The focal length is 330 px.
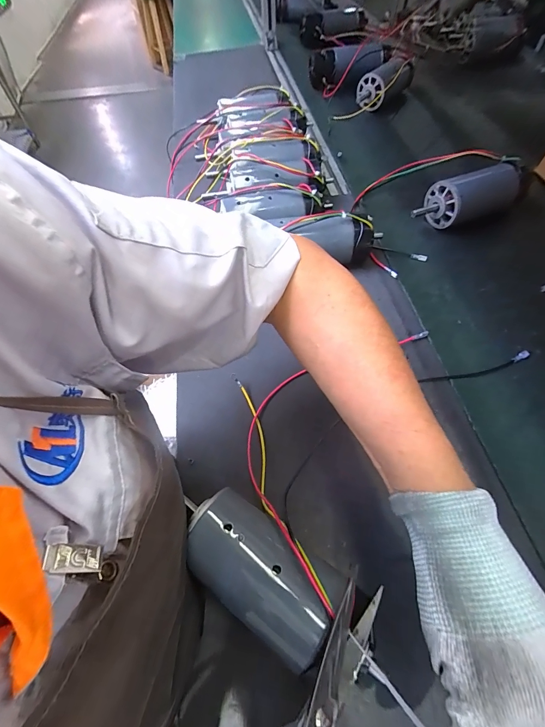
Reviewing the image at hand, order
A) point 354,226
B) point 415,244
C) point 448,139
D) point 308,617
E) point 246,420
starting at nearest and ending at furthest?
1. point 308,617
2. point 246,420
3. point 354,226
4. point 415,244
5. point 448,139

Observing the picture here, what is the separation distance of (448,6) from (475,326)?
1106 mm

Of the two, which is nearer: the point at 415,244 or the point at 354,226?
the point at 354,226

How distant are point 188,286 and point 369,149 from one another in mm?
897

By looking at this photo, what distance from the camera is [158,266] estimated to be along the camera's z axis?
19.0cm

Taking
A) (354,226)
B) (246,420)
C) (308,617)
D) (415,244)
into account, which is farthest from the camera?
(415,244)

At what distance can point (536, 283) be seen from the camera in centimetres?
50.4

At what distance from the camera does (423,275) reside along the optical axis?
1.713ft

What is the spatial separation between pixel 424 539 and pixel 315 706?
0.132 metres

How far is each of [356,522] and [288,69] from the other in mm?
1304

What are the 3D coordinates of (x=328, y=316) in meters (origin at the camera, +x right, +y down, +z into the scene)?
(0.040, -0.033, 0.232)

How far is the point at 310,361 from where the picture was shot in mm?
244

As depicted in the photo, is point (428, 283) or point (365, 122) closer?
point (428, 283)

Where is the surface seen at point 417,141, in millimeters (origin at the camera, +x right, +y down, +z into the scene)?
(367, -562, 830)

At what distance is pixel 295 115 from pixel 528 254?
0.530 m

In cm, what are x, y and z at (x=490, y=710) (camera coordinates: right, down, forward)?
(8.7, 13.9, 13.3)

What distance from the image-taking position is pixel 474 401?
1.297 ft

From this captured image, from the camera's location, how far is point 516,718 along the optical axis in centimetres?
13.0

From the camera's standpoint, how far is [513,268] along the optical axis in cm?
52.1

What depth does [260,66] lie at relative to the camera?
44.17 inches

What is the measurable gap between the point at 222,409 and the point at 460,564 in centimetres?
30.1

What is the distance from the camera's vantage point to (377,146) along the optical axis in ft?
2.807
